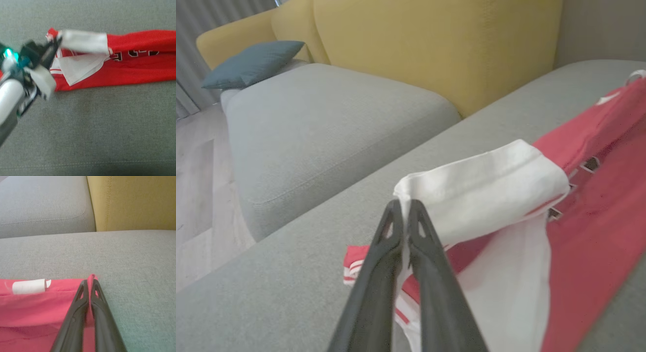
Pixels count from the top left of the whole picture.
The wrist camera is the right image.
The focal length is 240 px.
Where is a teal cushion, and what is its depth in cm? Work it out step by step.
Pixel: (252, 61)
Edges: (202, 86), (304, 43)
Size in the image = sqrt((304 - 202)**2 + (86 - 43)**2) = 111 px
Physical size ~ 65.1 cm
Distance = focal length * physical size / size in the image = 240 * 65.1 / 111 = 140.8 cm
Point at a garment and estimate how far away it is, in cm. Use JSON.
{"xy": [604, 220], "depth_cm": 20.4}
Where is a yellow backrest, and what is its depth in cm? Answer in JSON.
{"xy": [434, 44], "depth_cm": 62.0}
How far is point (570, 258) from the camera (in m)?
0.188
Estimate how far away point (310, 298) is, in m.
0.230
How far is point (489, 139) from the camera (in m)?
0.356
